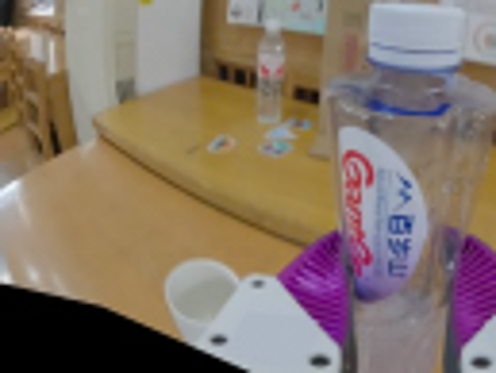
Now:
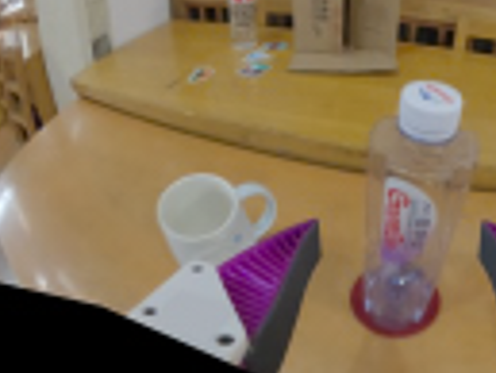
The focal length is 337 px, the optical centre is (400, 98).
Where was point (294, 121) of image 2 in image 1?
[309, 211]
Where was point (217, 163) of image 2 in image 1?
[229, 239]
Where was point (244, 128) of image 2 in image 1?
[259, 211]
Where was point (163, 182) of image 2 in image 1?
[174, 247]
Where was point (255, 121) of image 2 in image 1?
[271, 205]
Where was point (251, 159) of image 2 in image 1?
[264, 241]
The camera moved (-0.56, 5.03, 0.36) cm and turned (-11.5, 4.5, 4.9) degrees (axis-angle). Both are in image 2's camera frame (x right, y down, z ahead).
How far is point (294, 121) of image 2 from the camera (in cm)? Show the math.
In image 1: (309, 211)
Lens distortion: too large to triangulate
Depth ~ 47.0 cm
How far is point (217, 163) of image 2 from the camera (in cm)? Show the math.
In image 1: (229, 239)
Lens distortion: too large to triangulate
Depth ~ 43.2 cm
